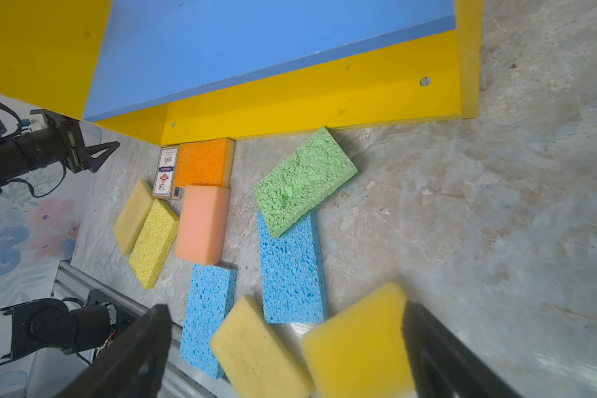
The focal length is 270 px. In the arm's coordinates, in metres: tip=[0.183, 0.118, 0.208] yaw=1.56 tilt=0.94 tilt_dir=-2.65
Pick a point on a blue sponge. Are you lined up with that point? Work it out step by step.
Blue sponge: at (291, 261)
Going straight down, the gripper lands at: (402, 279)
Offset right in the picture ≈ -0.113 m
Offset up in the picture ≈ 0.015 m
Picture right, in the arm's axes = (cos(yaw), sin(yaw)) = (cos(1.56), sin(1.56)) = (0.011, 1.000)
Picture up, in the arm's axes = (-sin(yaw), cos(yaw)) = (-1.000, 0.011)
Move = offset right * picture right + offset up * picture up = -0.113 * (0.011, 1.000) + 0.015 * (-1.000, 0.011) = (-0.016, -0.113) m
Target = tip + move = (0.183, 0.118) + (-0.016, -0.113) = (0.167, 0.005) m
Distance to move = sqrt((-0.016)^2 + (-0.113)^2) = 0.114 m
Lined up (within 0.02 m)? 0.114 >= 0.02, so no
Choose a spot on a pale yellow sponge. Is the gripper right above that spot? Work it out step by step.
Pale yellow sponge: at (267, 376)
Going straight down, the gripper lands at: (402, 279)
Offset right in the picture ≈ -0.142 m
Offset up in the picture ≈ -0.093 m
Picture right, in the arm's axes = (cos(yaw), sin(yaw)) = (cos(1.56), sin(1.56)) = (0.011, 1.000)
Picture up, in the arm's axes = (-sin(yaw), cos(yaw)) = (-1.000, 0.011)
Move = offset right * picture right + offset up * picture up = -0.142 * (0.011, 1.000) + (-0.093) * (-1.000, 0.011) = (0.091, -0.143) m
Target = tip + move = (0.183, 0.118) + (0.091, -0.143) = (0.274, -0.025) m
Distance to move = sqrt(0.091^2 + (-0.143)^2) = 0.169 m
Lined up (within 0.02 m)? 0.169 >= 0.02, so no
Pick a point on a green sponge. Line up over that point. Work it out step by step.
Green sponge: at (313, 172)
Going straight down, the gripper lands at: (402, 279)
Offset right in the picture ≈ -0.074 m
Offset up in the picture ≈ 0.103 m
Picture right, in the arm's axes = (cos(yaw), sin(yaw)) = (cos(1.56), sin(1.56)) = (0.011, 1.000)
Picture up, in the arm's axes = (-sin(yaw), cos(yaw)) = (-1.000, 0.011)
Move = offset right * picture right + offset up * picture up = -0.074 * (0.011, 1.000) + 0.103 * (-1.000, 0.011) = (-0.104, -0.073) m
Target = tip + move = (0.183, 0.118) + (-0.104, -0.073) = (0.079, 0.045) m
Distance to move = sqrt((-0.104)^2 + (-0.073)^2) = 0.127 m
Lined up to begin with (within 0.02 m)? 0.127 >= 0.02, so no
